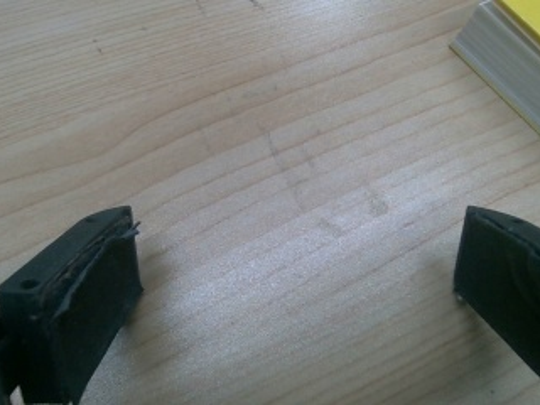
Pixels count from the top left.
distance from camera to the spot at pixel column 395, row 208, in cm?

The spot at pixel column 395, row 208 sits about 11.1 cm away.

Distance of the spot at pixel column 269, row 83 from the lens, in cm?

Close to 13.0 cm.

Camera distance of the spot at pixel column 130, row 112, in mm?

That's 124 mm.

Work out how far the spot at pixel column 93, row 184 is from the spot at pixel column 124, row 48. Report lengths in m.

Around 0.058 m.

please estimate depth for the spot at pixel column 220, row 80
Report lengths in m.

Depth: 0.130 m.

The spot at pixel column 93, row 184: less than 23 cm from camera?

yes

